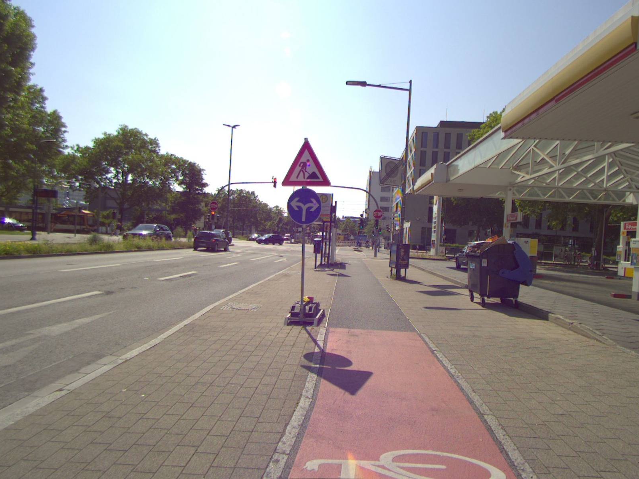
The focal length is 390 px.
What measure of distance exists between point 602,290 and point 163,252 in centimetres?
1947

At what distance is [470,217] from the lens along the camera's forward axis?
71018 mm

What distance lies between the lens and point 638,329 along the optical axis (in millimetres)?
7058

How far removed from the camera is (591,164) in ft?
85.5

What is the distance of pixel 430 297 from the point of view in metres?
9.56

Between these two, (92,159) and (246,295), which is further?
(92,159)

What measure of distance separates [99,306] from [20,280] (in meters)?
3.62

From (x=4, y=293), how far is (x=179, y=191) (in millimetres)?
71372

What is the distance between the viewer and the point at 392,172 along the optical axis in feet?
49.3

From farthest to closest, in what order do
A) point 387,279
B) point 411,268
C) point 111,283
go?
point 411,268 > point 387,279 > point 111,283

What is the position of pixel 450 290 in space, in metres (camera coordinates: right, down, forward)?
(3.69, 1.39, 11.02)

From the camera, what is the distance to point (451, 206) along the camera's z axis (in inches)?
3036

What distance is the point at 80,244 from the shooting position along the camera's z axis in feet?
59.5

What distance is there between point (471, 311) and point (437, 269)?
11.1 meters

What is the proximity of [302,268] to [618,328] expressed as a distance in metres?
11.4

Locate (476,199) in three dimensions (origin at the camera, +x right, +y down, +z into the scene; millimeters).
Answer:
(27503, -6676, 68791)

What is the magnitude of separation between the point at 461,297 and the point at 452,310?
188 centimetres

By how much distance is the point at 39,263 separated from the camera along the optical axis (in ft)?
41.0

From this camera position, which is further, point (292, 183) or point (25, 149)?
point (25, 149)

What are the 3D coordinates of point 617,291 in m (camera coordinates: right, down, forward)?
(9.95, 1.69, 13.08)

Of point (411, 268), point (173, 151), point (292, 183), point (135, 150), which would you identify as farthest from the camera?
point (173, 151)

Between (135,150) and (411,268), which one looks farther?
(135,150)

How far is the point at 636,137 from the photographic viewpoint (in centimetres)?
1281
